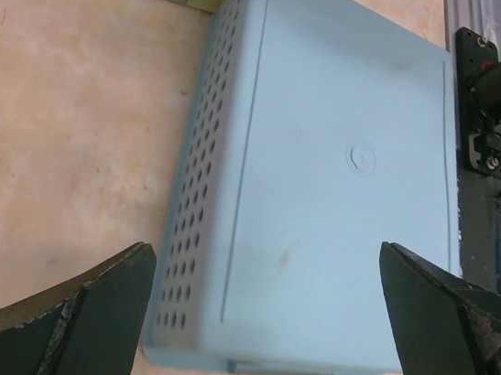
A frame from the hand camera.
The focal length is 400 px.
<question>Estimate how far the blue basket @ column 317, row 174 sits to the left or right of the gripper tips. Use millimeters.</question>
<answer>32 to the right</answer>
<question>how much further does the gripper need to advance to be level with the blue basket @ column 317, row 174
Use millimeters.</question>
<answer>91</answer>
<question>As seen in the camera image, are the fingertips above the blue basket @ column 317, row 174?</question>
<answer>no</answer>
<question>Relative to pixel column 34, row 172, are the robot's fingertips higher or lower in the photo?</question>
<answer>lower</answer>
